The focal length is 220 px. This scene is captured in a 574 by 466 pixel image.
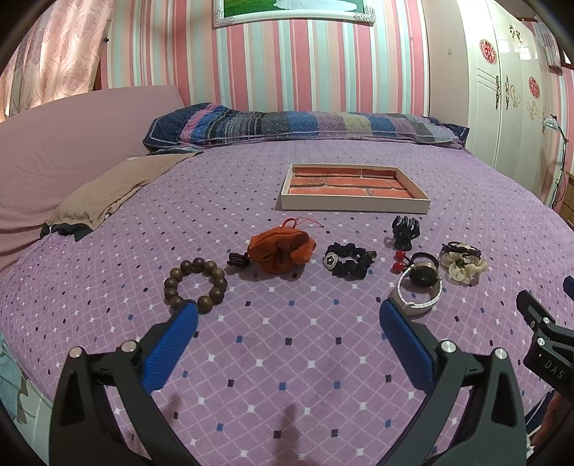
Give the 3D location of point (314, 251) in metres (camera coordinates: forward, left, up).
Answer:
(0.343, -0.042, -0.026)

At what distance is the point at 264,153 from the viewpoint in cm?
95.0

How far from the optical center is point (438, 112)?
1.39 meters

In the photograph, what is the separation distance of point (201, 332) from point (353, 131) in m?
1.28

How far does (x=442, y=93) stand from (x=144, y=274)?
2.23 metres

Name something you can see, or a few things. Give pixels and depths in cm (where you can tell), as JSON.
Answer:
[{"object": "cream scrunchie", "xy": [462, 265], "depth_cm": 25.9}, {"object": "orange pouch", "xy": [281, 247], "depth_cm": 28.6}, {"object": "shallow tray", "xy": [353, 206], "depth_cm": 44.7}, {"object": "brown cloth", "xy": [114, 186], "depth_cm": 62.4}, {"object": "white-strap watch", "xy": [419, 290], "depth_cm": 25.6}, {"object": "wooden bead bracelet", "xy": [195, 281]}]

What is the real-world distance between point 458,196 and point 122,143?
5.294 ft

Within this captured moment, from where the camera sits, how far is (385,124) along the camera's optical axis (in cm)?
116.5

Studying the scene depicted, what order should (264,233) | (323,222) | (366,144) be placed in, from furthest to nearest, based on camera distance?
(366,144), (323,222), (264,233)

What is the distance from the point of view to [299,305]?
258 millimetres

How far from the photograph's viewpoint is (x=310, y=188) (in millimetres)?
566

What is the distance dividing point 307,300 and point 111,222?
1.927 feet

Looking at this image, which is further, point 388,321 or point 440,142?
point 440,142

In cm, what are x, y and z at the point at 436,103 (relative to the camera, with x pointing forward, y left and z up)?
(137.2, -134.0, 118.2)

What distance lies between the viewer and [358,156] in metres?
0.84

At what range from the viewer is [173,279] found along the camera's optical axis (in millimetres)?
276

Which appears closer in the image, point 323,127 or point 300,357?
point 300,357

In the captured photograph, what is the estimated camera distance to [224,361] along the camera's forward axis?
0.657 feet
